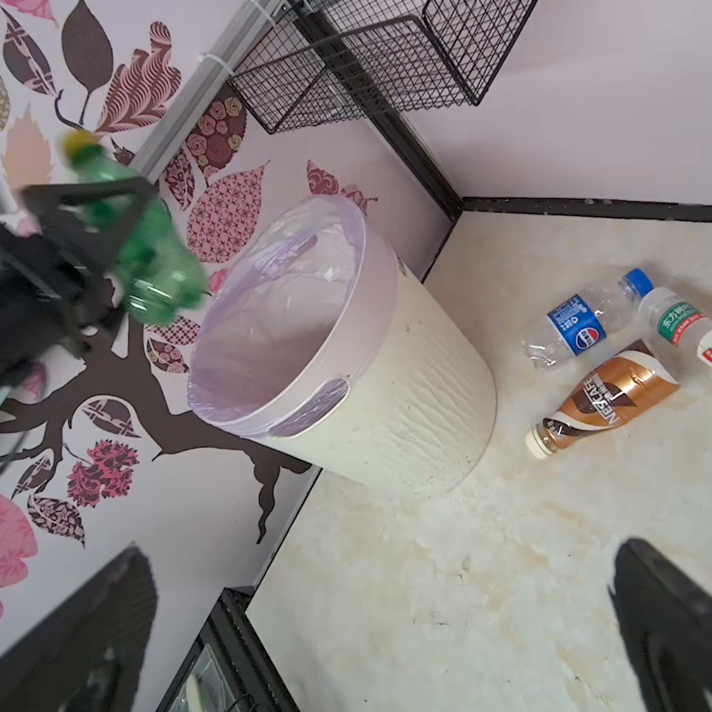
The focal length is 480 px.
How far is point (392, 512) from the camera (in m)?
0.633
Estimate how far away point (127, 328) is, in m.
0.617
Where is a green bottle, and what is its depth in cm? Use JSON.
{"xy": [158, 269], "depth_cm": 39.9}
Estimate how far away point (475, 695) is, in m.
0.467
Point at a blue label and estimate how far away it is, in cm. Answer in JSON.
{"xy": [573, 319], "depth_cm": 54.6}
